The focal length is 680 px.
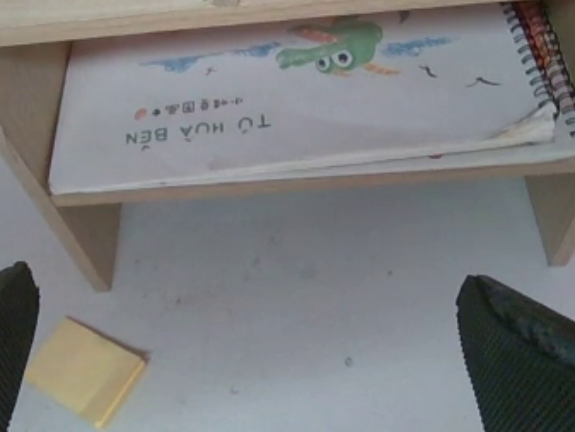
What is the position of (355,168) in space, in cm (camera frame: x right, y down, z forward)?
(3.7, -2.6, 37.4)

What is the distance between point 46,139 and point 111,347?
6.10 inches

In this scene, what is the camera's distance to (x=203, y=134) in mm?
384

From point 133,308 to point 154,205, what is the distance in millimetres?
88

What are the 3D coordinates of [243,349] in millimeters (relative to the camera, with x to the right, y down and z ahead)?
(-31, 90, 460)

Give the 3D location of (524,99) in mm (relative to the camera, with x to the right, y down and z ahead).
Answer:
(129, -63, 374)

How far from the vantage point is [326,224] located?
508 mm

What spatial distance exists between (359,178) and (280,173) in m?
0.044

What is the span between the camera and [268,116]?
1.266 feet

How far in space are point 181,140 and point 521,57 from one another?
20.0 cm

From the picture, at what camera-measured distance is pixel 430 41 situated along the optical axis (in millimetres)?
403

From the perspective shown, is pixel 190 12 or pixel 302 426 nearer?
pixel 190 12

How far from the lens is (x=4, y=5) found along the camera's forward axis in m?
0.288

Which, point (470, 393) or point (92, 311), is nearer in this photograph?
point (470, 393)

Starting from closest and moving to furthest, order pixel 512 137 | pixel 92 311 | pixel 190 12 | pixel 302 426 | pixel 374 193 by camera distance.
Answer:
pixel 190 12 → pixel 512 137 → pixel 302 426 → pixel 92 311 → pixel 374 193

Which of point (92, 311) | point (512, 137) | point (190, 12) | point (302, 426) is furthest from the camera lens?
point (92, 311)

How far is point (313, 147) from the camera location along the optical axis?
1.225 ft

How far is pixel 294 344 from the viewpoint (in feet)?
1.506

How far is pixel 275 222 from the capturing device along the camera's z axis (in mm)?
512

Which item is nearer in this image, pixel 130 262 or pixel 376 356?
pixel 376 356

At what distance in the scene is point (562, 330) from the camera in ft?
0.358

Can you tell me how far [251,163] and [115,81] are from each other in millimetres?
109

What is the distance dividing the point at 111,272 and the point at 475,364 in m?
0.388
